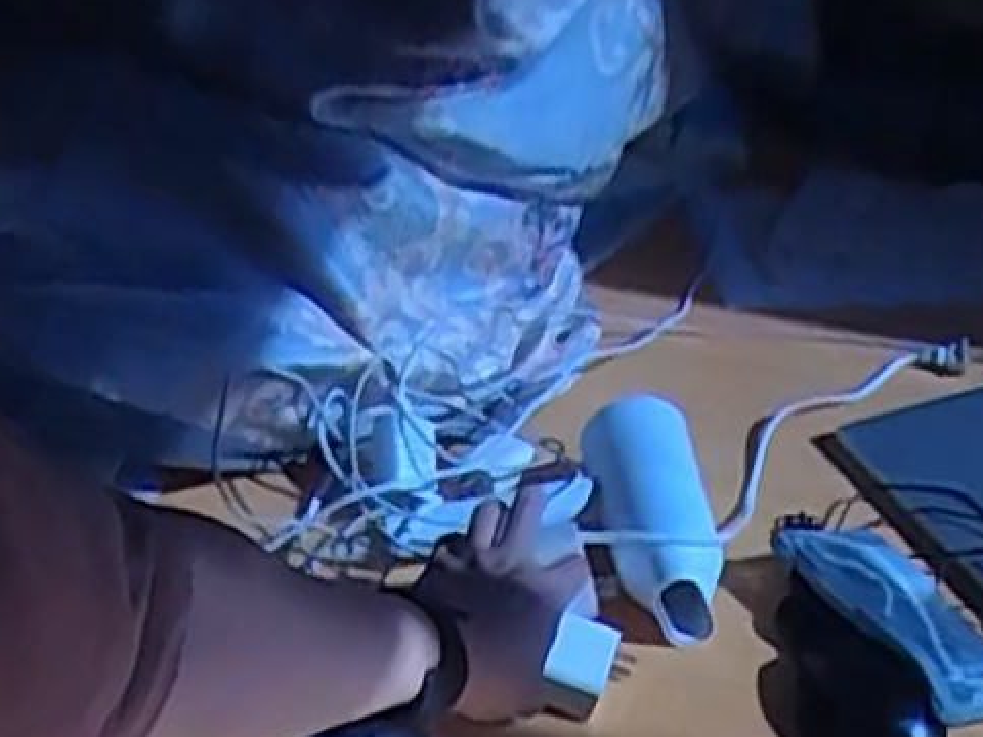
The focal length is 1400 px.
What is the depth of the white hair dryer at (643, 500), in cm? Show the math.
Endpoints: (611, 401), (684, 646)
Actual size ≈ 17.8 cm
Size in the image = sqrt((684 - 611)^2 + (646 - 401)^2) = 256 px
Distance = focal length * actual size / size in the image = 1400 * 17.8 / 256 = 97.3 cm
